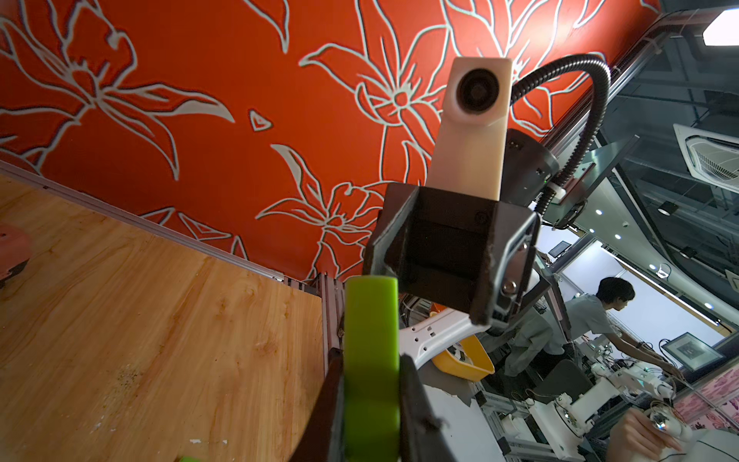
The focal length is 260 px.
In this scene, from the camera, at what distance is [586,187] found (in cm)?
54.5

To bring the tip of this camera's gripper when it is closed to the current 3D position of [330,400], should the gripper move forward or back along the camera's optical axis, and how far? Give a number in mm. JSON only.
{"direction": "back", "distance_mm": 27}

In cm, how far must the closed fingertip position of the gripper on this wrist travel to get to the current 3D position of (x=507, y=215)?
11.9

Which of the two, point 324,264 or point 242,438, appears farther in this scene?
point 324,264

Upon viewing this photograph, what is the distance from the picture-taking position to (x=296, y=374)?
1.466 ft

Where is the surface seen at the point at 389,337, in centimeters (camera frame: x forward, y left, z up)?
(8.0, -0.5, -3.3)

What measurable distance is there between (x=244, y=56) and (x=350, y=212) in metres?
0.351

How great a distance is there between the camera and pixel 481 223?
181 mm

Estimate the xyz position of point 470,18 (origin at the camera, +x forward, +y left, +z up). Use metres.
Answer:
(0.483, -0.179, 0.359)

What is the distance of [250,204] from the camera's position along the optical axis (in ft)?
1.879

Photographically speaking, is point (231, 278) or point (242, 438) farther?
point (231, 278)

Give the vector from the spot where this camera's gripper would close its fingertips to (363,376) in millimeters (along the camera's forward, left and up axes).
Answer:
(-18, 3, 8)

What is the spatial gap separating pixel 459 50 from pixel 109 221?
0.690 meters

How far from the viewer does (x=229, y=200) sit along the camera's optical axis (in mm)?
559

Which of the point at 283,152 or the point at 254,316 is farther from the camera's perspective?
the point at 283,152

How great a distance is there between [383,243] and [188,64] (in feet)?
1.644

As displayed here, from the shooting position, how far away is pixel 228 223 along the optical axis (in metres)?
0.583

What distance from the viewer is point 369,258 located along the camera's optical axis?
5.54 inches

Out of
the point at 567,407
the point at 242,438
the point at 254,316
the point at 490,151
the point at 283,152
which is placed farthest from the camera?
the point at 567,407

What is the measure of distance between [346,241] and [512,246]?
0.544 m

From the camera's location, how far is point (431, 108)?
551 millimetres

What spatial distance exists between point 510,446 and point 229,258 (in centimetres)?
79.4

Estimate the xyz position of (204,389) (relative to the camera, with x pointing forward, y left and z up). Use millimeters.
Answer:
(348, 228, -210)

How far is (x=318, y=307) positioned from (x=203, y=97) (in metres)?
0.456

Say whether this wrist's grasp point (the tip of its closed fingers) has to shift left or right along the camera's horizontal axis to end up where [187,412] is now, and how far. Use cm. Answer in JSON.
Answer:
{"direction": "left", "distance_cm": 23.1}

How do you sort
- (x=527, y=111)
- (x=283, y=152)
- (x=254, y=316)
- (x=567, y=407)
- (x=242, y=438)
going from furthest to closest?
1. (x=567, y=407)
2. (x=527, y=111)
3. (x=283, y=152)
4. (x=254, y=316)
5. (x=242, y=438)

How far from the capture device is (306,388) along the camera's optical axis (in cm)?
44.1
